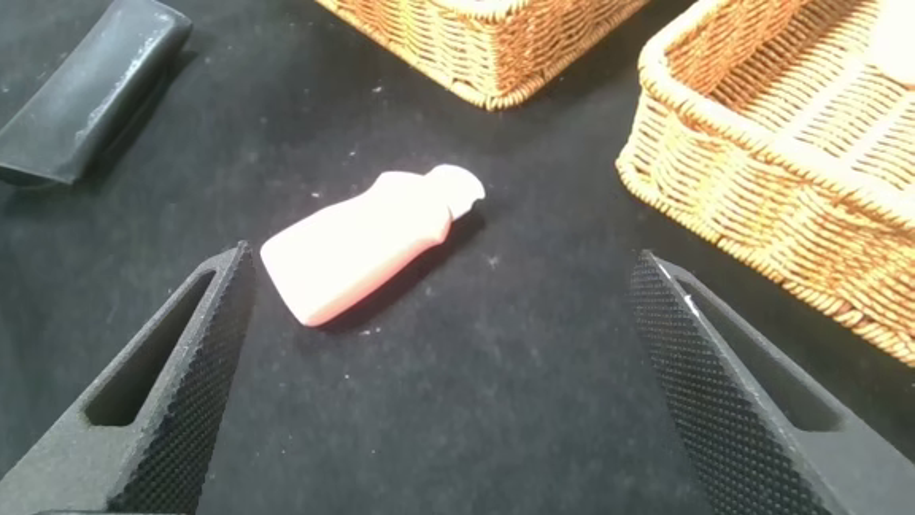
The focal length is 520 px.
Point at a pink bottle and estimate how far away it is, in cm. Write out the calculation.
Location: (359, 247)
Edge pixels: (278, 292), (472, 175)
Span in the image = √((472 − 278)² + (292 − 175)²) = 227 px
True span ≈ 11.7 cm
Distance from the camera = focal length × true span / span in the image = 520 × 11.7 / 227 = 26.8 cm
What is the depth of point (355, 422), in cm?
23.9
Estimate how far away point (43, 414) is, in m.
0.28
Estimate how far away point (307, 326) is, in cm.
26.8
